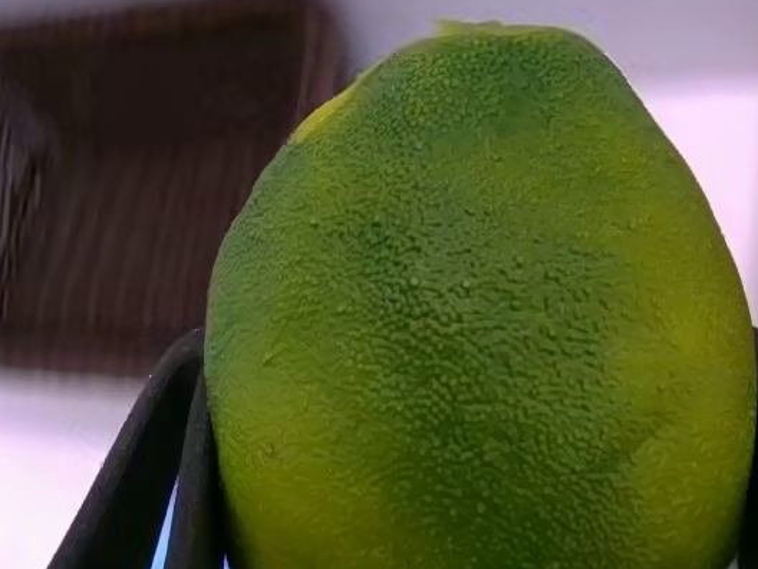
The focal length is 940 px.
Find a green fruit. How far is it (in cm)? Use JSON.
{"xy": [484, 345], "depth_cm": 8.1}
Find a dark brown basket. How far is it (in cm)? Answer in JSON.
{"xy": [82, 132], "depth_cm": 57.1}
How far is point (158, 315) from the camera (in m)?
0.522
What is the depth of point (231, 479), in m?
0.097
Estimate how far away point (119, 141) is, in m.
0.566
